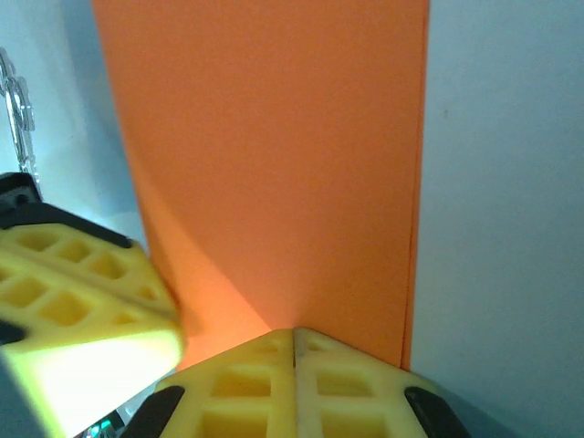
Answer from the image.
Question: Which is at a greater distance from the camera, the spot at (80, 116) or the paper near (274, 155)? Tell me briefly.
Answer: The farther one is the spot at (80, 116).

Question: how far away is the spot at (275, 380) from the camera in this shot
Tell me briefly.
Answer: 6.7 centimeters or so.

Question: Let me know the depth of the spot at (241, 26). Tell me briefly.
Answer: 7.6 centimeters from the camera.

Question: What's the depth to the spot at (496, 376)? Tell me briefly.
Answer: Roughly 5.7 centimeters.

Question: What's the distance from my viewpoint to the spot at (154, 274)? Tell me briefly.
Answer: Estimated at 11.6 centimeters.

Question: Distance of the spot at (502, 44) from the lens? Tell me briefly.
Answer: 4.5 centimeters.

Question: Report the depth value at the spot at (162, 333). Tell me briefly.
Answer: It's about 9.9 centimeters away.

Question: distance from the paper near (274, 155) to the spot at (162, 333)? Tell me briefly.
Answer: They're about 5.9 centimeters apart.

